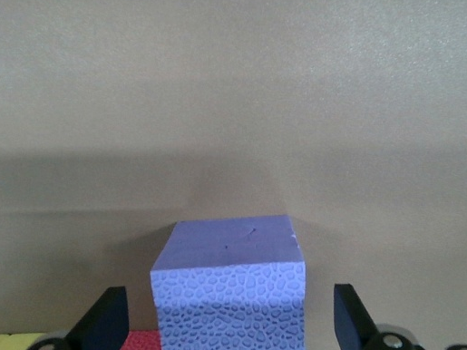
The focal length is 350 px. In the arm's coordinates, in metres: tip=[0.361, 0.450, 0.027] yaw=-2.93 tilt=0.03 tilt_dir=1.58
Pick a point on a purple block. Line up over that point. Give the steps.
Purple block: at (229, 306)
Spot straight below the gripper: (231, 291)
Error right in the image ≈ 0.002 m
Error up in the image ≈ 0.012 m (measured parallel to the ground, though from here the point appears below the landing spot)
Image right, in the arm's axes = (cos(yaw), sin(yaw)) = (cos(-2.93), sin(-2.93)) = (-0.978, -0.210)
Image up, in the arm's axes = (-sin(yaw), cos(yaw)) = (0.210, -0.978)
Move = error right × image right + error up × image up = 0.002 × (-0.978, -0.210) + 0.012 × (0.210, -0.978) = (0.001, -0.012) m
New position = tip + move = (0.361, 0.450) + (0.001, -0.012) = (0.362, 0.438) m
Length of the move = √(0.001² + (-0.012)²) = 0.012 m
Lined up before the move (within 0.02 m)? 0.012 < 0.02, so yes
